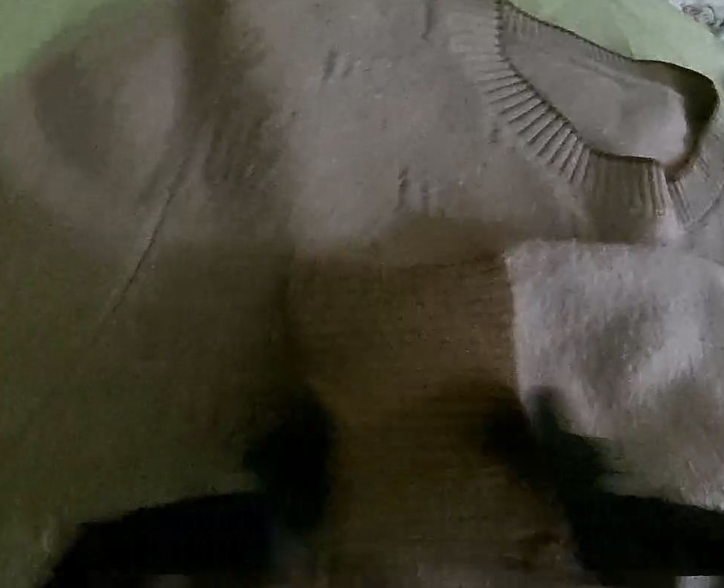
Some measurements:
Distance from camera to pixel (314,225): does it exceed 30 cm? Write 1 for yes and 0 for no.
0

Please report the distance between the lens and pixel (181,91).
15.4 cm

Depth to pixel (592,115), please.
19.5 cm

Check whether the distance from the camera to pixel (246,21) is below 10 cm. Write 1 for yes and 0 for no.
0

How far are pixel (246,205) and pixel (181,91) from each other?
5.9 cm

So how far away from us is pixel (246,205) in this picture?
14.2 cm

